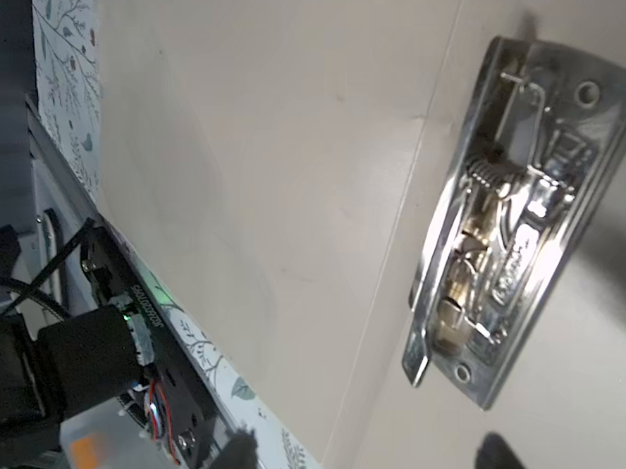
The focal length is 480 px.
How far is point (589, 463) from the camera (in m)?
0.131
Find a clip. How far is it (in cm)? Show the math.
Pixel: (514, 217)
Edges: (463, 393), (577, 49)
Apparent span = sqrt((577 - 463)**2 + (393 - 49)**2) = 362 px
Physical span ~ 10.6 cm
Depth = focal length * physical span / apparent span = 480 * 10.6 / 362 = 14.1 cm
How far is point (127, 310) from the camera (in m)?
0.354
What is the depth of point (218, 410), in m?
0.310
